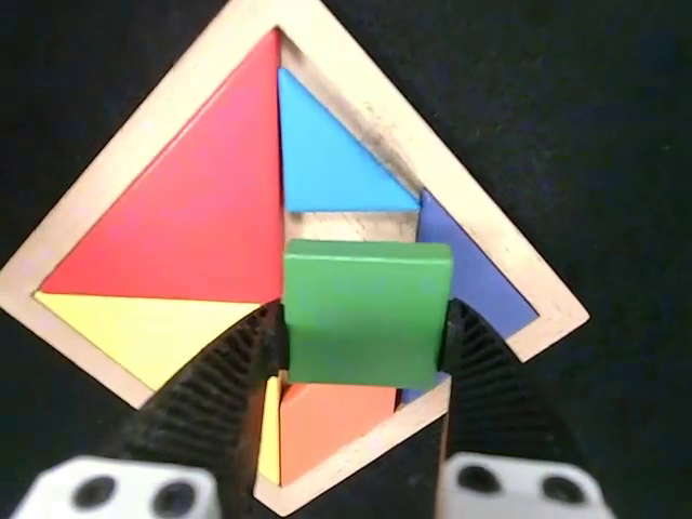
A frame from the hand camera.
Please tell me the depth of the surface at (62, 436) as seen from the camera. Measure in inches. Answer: 6 inches.
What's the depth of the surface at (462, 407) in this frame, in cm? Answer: 10 centimeters.
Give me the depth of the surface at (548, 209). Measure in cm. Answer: 13 centimeters.
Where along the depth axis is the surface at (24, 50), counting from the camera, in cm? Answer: 12 centimeters.
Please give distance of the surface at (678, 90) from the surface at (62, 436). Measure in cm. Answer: 21 centimeters.
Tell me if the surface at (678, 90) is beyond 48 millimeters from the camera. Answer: Yes.
